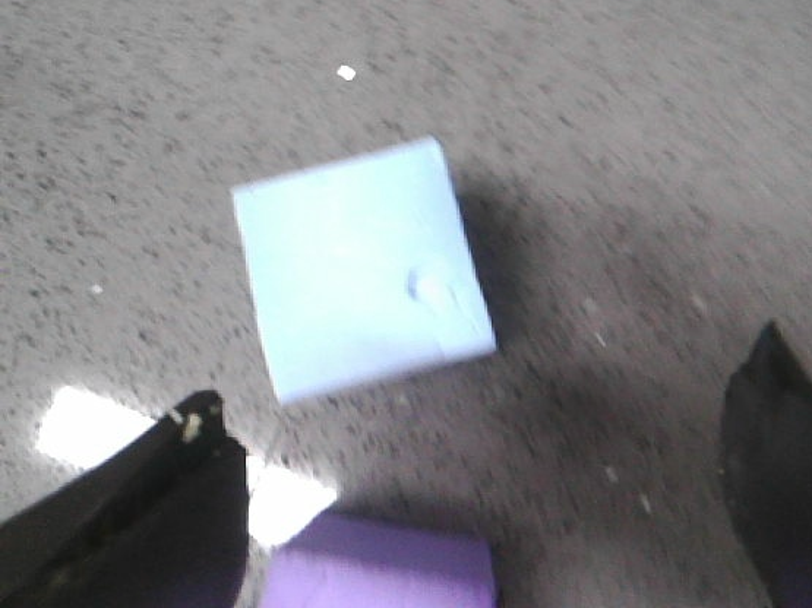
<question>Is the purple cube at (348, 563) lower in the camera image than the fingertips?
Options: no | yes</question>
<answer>yes</answer>
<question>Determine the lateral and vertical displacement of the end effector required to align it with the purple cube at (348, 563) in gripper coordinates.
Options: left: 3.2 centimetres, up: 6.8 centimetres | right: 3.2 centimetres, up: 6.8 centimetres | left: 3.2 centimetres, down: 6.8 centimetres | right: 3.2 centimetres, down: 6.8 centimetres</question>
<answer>left: 3.2 centimetres, down: 6.8 centimetres</answer>
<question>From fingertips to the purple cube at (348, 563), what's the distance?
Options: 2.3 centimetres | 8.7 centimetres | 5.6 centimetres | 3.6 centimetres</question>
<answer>8.7 centimetres</answer>
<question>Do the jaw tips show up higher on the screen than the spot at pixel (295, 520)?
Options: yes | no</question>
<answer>yes</answer>
